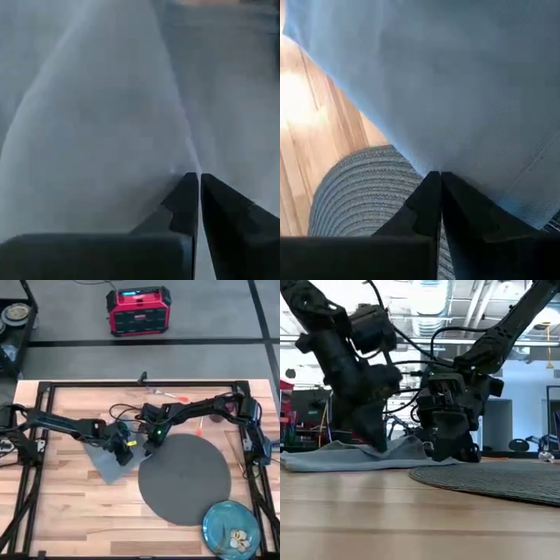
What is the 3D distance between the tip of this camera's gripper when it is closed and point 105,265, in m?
0.078

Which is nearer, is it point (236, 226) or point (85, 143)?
point (236, 226)

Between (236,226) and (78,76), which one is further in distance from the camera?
(78,76)

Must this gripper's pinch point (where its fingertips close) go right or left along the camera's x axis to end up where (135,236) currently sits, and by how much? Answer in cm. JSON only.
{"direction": "left", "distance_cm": 2.8}

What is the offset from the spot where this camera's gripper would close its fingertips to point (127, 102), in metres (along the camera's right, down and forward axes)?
(-0.033, -0.039, 0.024)

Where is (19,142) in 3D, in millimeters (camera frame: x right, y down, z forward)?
(-54, 1, 125)

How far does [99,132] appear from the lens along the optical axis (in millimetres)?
129

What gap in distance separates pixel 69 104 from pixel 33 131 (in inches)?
0.80

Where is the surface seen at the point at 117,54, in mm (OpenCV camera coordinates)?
(-11, -43, 131)

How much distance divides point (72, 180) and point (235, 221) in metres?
0.084

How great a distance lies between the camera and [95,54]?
129 mm

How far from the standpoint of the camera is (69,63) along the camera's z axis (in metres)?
0.128

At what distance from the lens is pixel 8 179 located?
0.123 m

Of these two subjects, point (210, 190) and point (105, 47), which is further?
point (105, 47)

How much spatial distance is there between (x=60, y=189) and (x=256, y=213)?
0.091 meters

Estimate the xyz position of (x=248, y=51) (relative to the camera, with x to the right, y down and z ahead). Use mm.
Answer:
(64, -53, 140)

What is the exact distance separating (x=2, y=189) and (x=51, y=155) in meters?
0.025

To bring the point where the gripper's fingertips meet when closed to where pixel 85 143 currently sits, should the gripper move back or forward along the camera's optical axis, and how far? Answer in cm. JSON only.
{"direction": "forward", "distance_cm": 2.1}

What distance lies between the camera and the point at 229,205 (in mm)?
71

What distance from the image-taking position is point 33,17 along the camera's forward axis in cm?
12.7

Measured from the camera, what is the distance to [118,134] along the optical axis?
13.0 centimetres

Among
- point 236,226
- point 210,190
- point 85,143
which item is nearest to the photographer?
point 236,226

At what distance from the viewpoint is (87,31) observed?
0.129 m

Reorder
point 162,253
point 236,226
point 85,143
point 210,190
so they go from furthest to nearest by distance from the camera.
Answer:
point 85,143 > point 210,190 > point 236,226 > point 162,253

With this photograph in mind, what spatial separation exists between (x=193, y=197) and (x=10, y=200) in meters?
0.086

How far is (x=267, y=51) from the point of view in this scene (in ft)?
0.460

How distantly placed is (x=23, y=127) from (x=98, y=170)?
3.9cm
